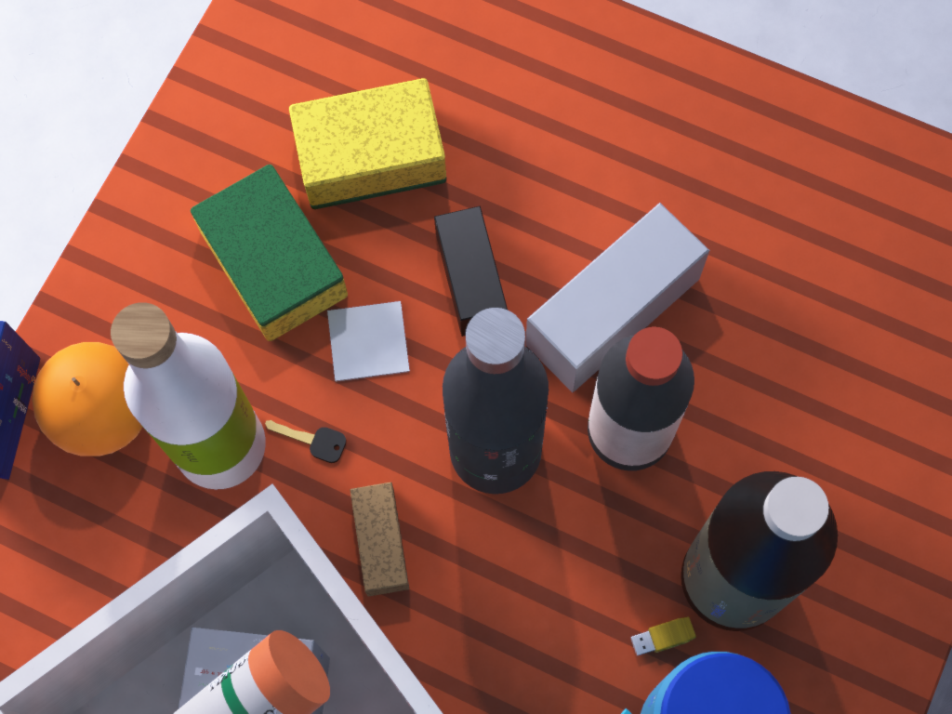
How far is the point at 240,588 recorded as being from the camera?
95.5 cm

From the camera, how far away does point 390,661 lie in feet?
2.710

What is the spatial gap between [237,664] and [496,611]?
207 millimetres

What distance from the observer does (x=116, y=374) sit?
3.085 ft

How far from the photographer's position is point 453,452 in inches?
36.76

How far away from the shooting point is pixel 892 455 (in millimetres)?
981

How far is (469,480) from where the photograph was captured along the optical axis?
96.2 cm

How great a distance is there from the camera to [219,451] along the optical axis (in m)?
0.903

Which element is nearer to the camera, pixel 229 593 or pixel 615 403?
pixel 615 403

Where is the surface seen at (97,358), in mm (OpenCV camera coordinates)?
(-235, 1, 942)

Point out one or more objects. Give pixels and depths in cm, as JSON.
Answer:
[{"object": "block", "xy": [615, 296], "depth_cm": 95.8}]

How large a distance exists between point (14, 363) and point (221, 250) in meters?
0.149

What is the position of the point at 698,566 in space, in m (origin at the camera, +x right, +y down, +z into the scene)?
(0.129, 0.121, 0.879)

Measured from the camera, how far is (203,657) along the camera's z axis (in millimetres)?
856

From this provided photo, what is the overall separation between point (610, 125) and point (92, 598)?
46.9cm

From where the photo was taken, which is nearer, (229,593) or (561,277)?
(229,593)

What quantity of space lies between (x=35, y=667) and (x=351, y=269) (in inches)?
13.39
